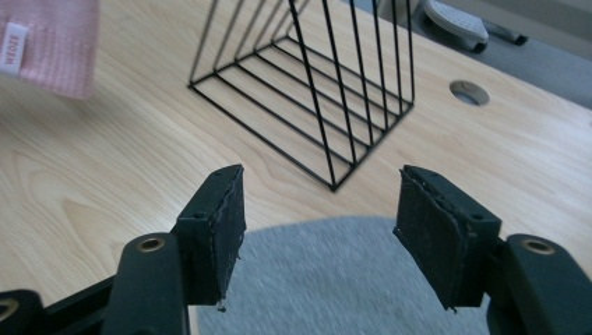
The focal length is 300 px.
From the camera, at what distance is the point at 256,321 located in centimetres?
18.6

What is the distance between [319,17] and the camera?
0.449 meters

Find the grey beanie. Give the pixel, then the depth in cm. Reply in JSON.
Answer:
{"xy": [335, 278], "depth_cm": 20.5}

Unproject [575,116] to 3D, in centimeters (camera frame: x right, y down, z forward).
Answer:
(34.3, -6.2, 36.9)

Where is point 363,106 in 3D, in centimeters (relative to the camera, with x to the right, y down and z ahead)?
(7.5, -6.6, 33.2)

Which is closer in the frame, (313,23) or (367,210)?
(367,210)

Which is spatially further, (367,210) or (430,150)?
(430,150)

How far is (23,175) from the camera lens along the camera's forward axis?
235mm

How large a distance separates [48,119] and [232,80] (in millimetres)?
174

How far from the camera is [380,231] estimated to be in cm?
23.2

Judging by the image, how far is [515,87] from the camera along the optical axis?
0.393 meters

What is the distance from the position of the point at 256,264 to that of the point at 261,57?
251 mm

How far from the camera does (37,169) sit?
239mm

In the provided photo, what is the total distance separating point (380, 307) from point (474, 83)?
32.6cm

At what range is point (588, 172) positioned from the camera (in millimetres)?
310

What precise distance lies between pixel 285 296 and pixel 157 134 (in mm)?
182

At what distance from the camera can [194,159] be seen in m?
0.263

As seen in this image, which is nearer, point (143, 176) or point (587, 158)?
point (143, 176)
